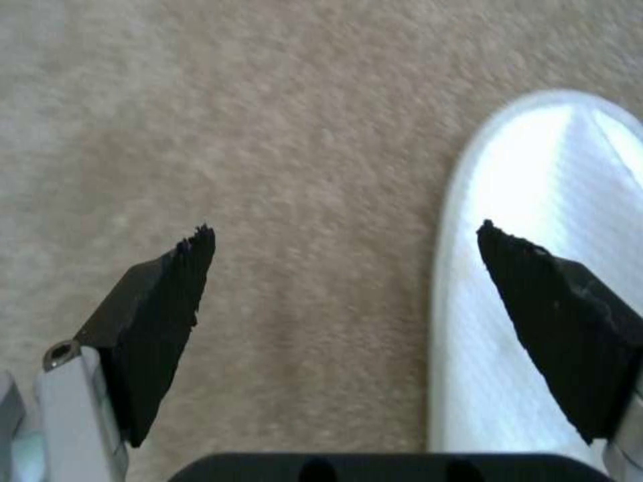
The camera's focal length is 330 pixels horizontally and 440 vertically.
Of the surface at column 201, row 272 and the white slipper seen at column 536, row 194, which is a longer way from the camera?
the white slipper seen at column 536, row 194

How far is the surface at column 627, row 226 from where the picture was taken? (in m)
approx. 0.158m

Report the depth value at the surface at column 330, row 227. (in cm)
approx. 17.7cm

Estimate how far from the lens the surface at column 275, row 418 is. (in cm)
approx. 15.1cm

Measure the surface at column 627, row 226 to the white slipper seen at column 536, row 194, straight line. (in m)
approx. 0.041m

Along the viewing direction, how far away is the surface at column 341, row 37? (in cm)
approx. 22.2cm

